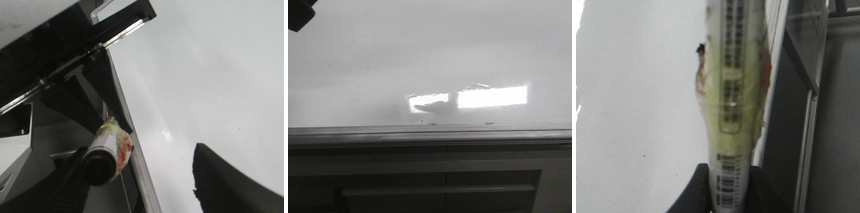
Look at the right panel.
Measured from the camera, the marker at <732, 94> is 2.9 inches away.
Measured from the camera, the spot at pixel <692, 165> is 9.8 inches away.
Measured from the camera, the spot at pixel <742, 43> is 2.6 inches away.
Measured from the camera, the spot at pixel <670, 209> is 3.2 inches away.
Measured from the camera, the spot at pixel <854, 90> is 41.3 inches away.
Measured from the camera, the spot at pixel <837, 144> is 39.8 inches away.
